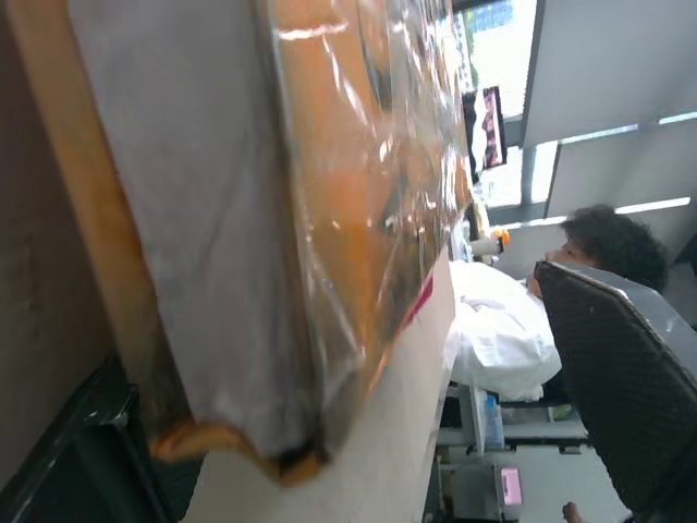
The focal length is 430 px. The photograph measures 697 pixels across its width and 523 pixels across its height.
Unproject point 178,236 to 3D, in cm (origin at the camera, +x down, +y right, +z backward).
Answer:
(-0.4, -2.4, -6.1)

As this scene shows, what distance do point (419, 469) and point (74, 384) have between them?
25.6 cm

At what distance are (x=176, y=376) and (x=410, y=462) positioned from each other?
22.4 centimetres

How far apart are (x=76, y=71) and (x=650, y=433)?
9.9 cm

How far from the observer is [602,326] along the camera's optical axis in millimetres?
73

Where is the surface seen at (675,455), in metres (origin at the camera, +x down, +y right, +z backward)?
(0.027, 0.045, -0.058)

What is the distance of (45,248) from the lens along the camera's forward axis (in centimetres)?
6.5

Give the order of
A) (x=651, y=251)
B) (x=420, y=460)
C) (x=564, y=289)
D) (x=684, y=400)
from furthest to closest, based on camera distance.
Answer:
(x=651, y=251)
(x=420, y=460)
(x=564, y=289)
(x=684, y=400)

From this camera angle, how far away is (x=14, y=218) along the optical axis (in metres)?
0.061

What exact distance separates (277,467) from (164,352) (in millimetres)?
24

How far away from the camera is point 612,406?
71mm

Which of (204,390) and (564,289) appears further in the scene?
(564,289)

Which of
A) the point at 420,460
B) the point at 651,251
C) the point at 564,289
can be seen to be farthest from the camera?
the point at 651,251

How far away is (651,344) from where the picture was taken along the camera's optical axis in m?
0.062

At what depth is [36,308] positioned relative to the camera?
0.205 ft

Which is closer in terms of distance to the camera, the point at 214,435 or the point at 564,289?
the point at 214,435

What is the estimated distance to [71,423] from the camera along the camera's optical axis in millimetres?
61

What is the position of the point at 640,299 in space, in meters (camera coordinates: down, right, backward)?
(0.006, 0.047, -0.069)

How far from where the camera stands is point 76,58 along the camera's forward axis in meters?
0.060

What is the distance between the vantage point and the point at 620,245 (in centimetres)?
91.2

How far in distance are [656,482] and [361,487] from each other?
0.434 feet

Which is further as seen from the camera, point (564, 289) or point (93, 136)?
point (564, 289)
